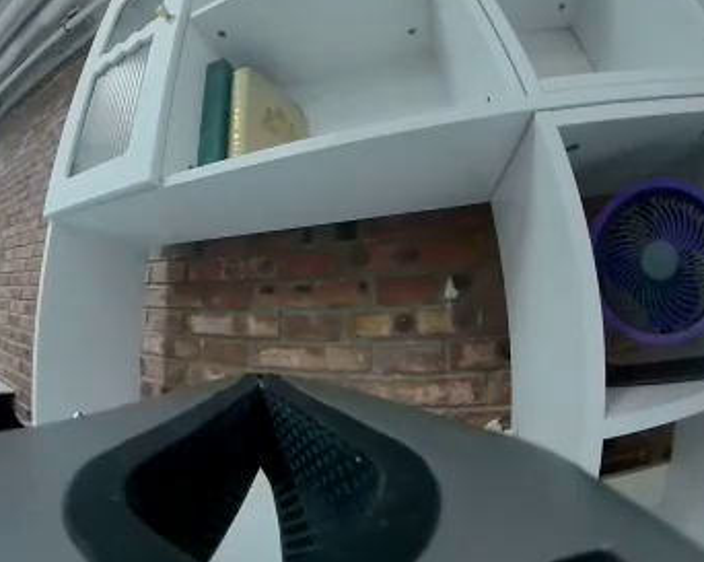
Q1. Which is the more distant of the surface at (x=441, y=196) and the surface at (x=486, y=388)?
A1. surface at (x=486, y=388)

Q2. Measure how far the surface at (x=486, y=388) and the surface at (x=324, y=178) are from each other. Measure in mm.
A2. 440

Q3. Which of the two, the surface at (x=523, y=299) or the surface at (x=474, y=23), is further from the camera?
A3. surface at (x=523, y=299)

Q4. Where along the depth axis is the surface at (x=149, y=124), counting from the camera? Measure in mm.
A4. 318

